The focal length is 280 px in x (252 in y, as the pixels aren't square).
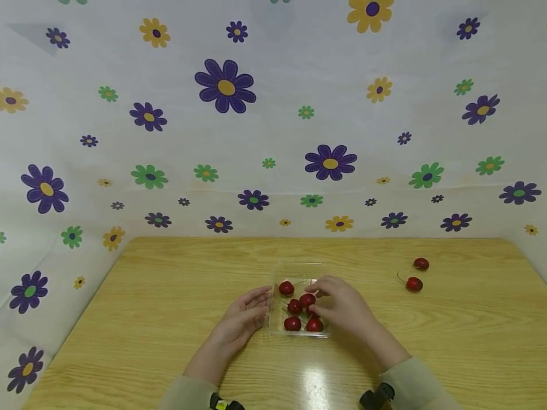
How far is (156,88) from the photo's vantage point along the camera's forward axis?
479mm

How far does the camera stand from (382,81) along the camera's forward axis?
0.42 m

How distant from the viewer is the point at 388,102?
0.44 m

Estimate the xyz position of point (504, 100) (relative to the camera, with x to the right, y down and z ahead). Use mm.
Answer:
(392, -198, 449)

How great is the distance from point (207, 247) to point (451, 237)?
0.63 m

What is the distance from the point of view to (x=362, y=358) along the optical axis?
0.46 m

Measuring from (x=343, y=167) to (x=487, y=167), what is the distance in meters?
0.30

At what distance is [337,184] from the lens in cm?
57.9

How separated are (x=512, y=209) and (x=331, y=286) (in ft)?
1.56

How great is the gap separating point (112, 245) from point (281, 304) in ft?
1.47

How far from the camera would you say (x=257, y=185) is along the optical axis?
610 millimetres

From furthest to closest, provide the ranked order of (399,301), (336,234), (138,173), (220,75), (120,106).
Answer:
(336,234)
(138,173)
(399,301)
(120,106)
(220,75)

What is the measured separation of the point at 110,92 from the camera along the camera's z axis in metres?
0.49

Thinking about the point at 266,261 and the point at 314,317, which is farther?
the point at 266,261

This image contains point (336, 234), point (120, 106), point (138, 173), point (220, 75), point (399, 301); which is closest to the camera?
point (220, 75)

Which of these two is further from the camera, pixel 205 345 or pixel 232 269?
pixel 232 269

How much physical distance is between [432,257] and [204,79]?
642 millimetres

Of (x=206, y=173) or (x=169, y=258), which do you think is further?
(x=169, y=258)

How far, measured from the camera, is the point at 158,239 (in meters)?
0.78

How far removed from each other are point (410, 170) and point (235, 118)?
0.35 m

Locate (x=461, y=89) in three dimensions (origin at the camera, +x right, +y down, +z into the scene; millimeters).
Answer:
(303, -207, 434)

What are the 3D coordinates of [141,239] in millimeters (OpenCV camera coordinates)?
(-352, 102, 775)

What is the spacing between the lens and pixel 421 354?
491mm
